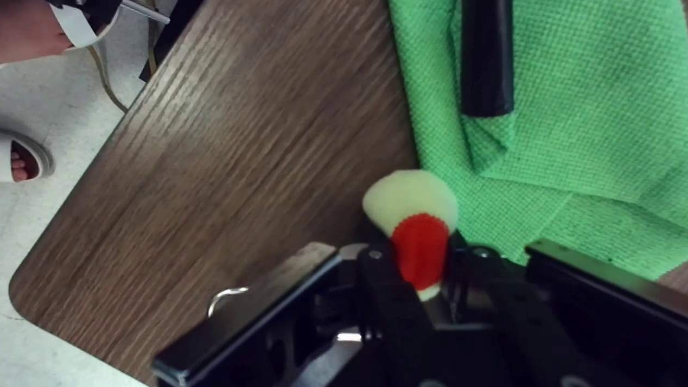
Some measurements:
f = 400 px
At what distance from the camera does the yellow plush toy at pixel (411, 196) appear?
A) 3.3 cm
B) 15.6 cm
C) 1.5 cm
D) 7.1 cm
B) 15.6 cm
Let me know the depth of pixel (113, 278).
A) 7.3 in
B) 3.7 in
A) 7.3 in
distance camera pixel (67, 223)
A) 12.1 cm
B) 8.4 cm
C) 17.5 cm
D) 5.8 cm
C) 17.5 cm
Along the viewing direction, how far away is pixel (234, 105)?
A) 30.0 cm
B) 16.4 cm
B) 16.4 cm
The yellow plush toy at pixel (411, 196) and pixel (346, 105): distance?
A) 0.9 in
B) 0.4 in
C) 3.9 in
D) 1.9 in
D) 1.9 in
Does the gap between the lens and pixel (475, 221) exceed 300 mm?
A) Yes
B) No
B) No
